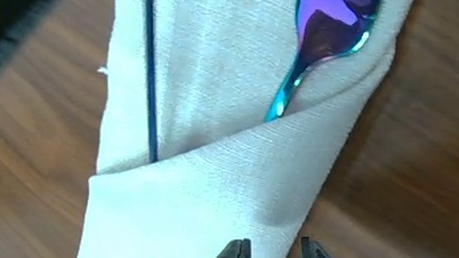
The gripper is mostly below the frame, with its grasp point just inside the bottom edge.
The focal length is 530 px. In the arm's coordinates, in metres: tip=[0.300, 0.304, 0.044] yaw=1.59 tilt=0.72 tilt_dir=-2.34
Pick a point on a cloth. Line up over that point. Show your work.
Cloth: pixel (236, 176)
Where the gripper would land: (325, 210)
Error right in the picture ≈ -0.023 m
Error up in the picture ≈ 0.013 m
Picture right, in the arm's axes = (cos(yaw), sin(yaw)) = (cos(1.59), sin(1.59)) = (-0.019, 1.000)
Picture up, in the arm's axes = (-sin(yaw), cos(yaw)) = (-1.000, -0.019)
Move = error right · picture right + error up · picture up = -0.023 · (-0.019, 1.000) + 0.013 · (-1.000, -0.019) = (-0.013, -0.023) m
New position = tip + move = (0.300, 0.304) + (-0.013, -0.023) = (0.287, 0.281) m
Distance to move = √((-0.013)² + (-0.023)²) = 0.026 m
Lined up already (within 0.02 m)? 0.026 ≥ 0.02, so no
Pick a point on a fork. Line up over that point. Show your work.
Fork: pixel (337, 0)
Where the gripper would land: (325, 210)
Error right in the picture ≈ 0.007 m
Error up in the picture ≈ 0.067 m
Picture right, in the arm's axes = (cos(yaw), sin(yaw)) = (cos(1.59), sin(1.59)) = (-0.019, 1.000)
Picture up, in the arm's axes = (-sin(yaw), cos(yaw)) = (-1.000, -0.019)
Move = error right · picture right + error up · picture up = 0.007 · (-0.019, 1.000) + 0.067 · (-1.000, -0.019) = (-0.067, 0.006) m
New position = tip + move = (0.300, 0.304) + (-0.067, 0.006) = (0.233, 0.310) m
Distance to move = √((-0.067)² + 0.006²) = 0.067 m
Lined up already (within 0.02 m)? 0.067 ≥ 0.02, so no
